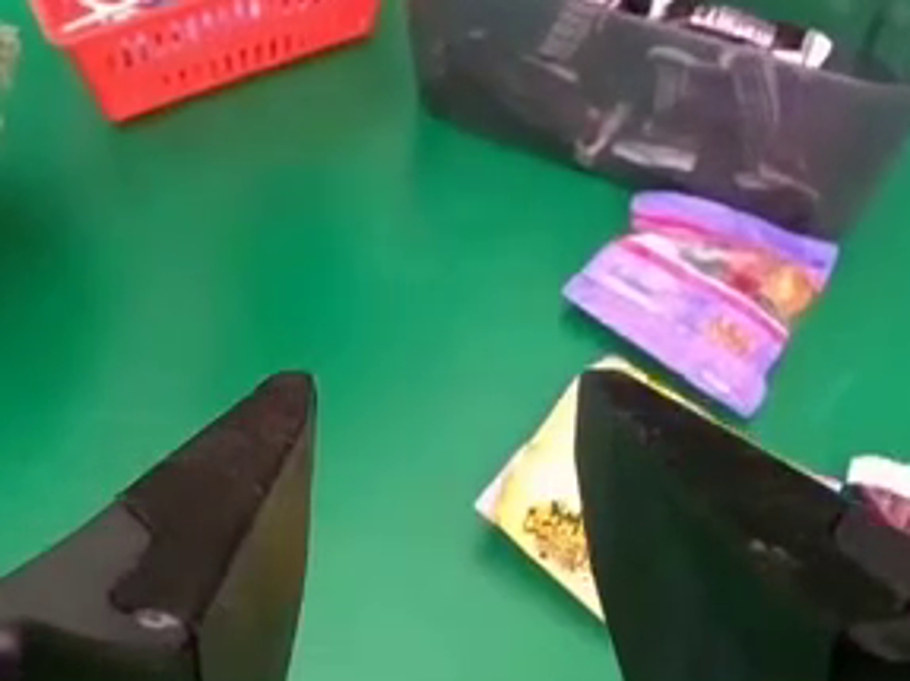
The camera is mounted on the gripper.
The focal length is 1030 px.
Jaw opening for the purple packet near column 702, row 283? Answer: 6.3 centimetres or so.
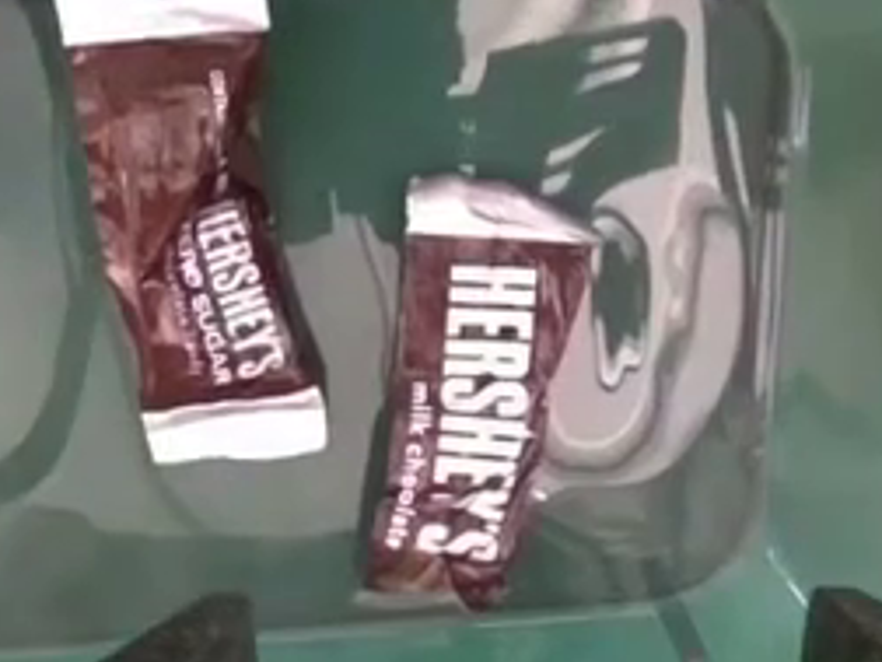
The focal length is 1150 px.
Jaw opening for the brown chocolate bar near column 498, row 260? Answer: 2.6 centimetres or so.
